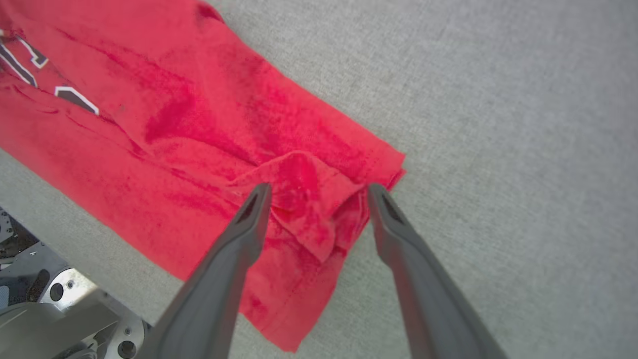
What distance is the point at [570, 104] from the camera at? 152mm.
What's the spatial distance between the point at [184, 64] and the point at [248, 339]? My estimate is 171mm.
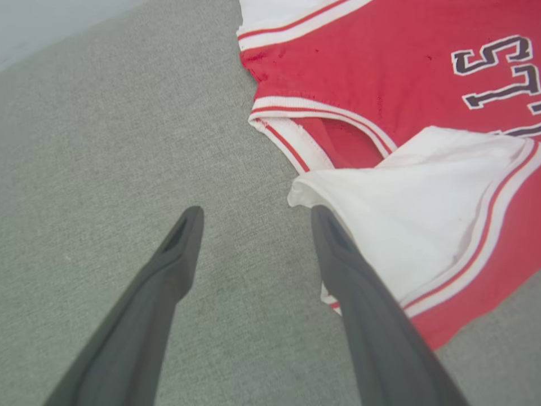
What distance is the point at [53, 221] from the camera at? 219mm.
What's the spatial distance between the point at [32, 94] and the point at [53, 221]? My estimate is 164mm.
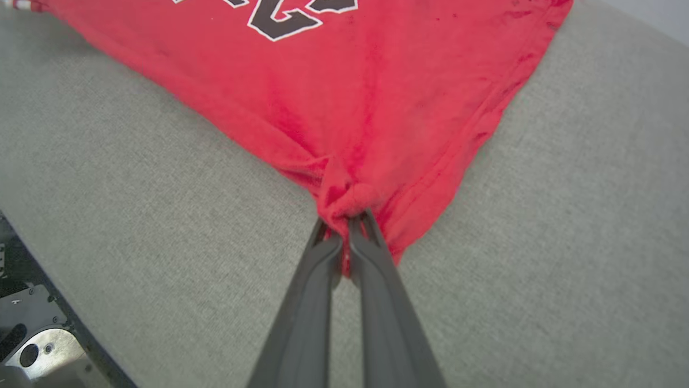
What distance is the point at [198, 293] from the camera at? 164mm.
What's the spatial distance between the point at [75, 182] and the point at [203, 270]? My estimate is 115mm.
